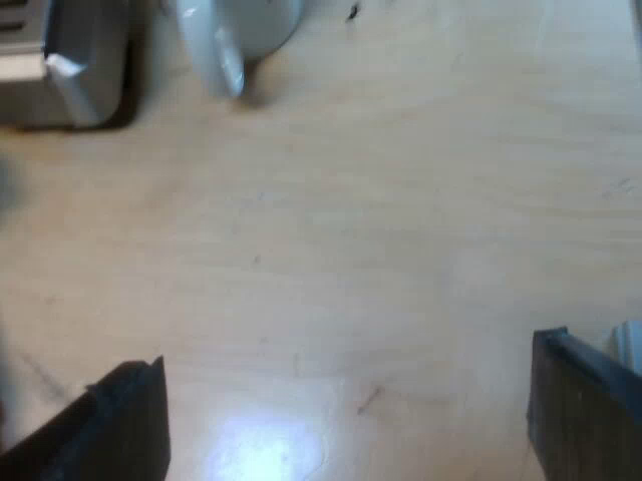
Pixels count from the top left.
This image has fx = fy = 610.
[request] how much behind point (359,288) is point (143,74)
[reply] approx. 5.4 cm
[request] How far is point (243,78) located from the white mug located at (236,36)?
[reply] approx. 2.3 cm
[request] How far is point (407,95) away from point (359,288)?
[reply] approx. 11.7 cm
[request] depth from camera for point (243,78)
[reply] approx. 34.2 cm
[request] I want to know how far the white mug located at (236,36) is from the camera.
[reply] approx. 34.0 cm
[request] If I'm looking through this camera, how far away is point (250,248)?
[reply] approx. 33.1 cm
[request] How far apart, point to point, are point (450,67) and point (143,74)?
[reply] approx. 18.3 cm
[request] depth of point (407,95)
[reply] approx. 35.2 cm
